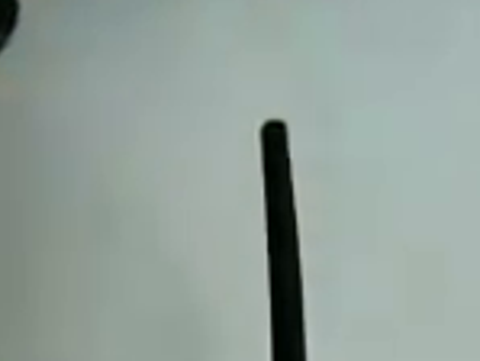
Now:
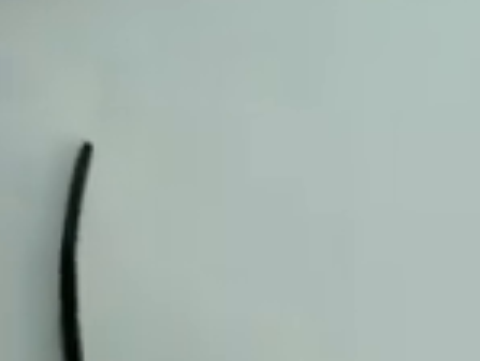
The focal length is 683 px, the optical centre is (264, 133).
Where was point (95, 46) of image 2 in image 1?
[333, 98]
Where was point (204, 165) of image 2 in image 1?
out of view
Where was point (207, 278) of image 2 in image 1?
out of view
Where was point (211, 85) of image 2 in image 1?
out of view
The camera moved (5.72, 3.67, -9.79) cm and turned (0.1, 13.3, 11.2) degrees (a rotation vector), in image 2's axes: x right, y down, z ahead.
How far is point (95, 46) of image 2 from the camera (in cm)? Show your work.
In image 1: (333, 98)
Lens distortion: too large to triangulate
Depth by eye ≈ 38.2 cm
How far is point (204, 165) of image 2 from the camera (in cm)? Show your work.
In image 1: out of view, so can't triangulate
Depth by eye ≈ 29.5 cm
